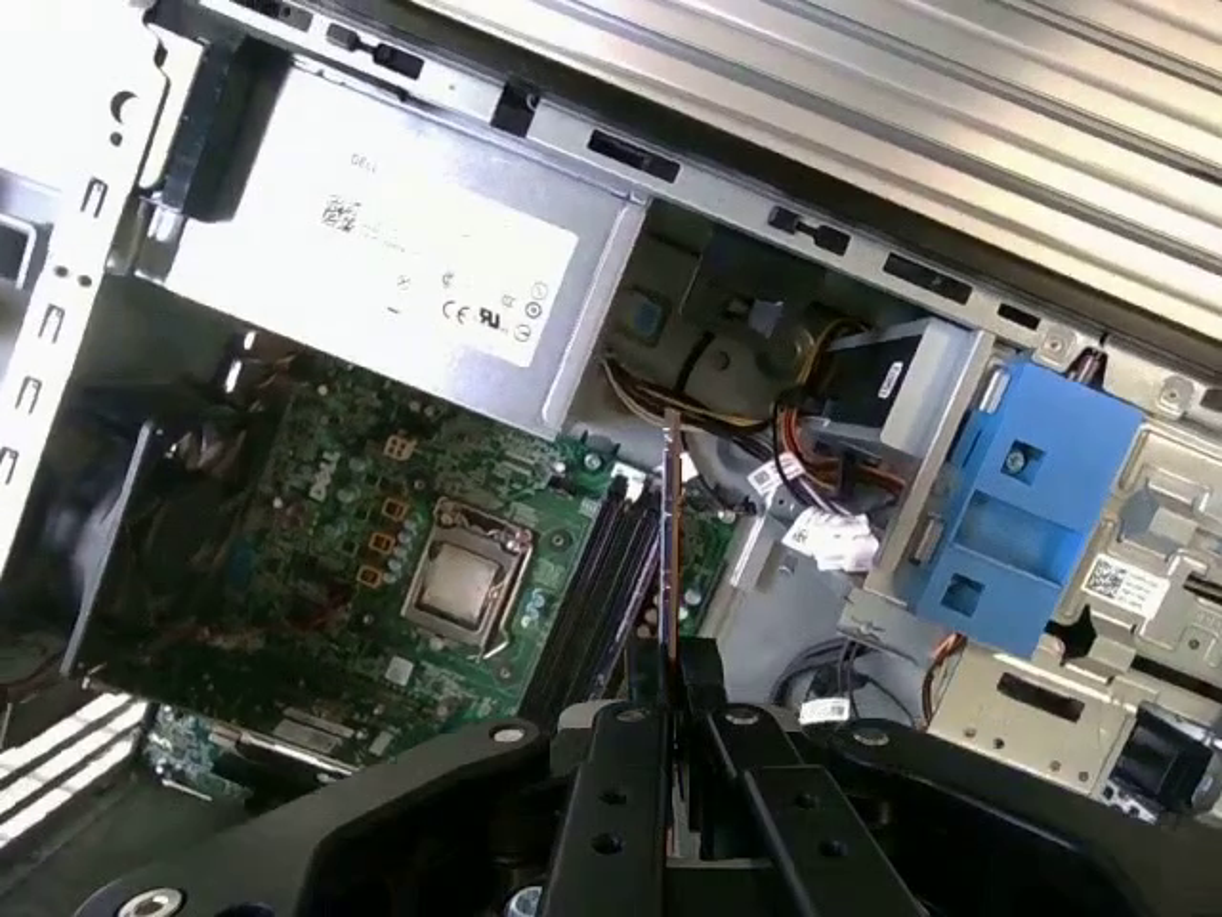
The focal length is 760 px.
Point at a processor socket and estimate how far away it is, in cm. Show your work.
Location: (472, 562)
Endpoints: (445, 637), (488, 515)
Apparent size = sqrt((488 - 445)**2 + (637 - 515)**2) = 129 px
Actual size ~ 6.7 cm
Distance = focal length * actual size / apparent size = 760 * 6.7 / 129 = 39.5 cm
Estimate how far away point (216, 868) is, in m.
0.077
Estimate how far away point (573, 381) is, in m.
0.232
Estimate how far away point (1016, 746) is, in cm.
23.9
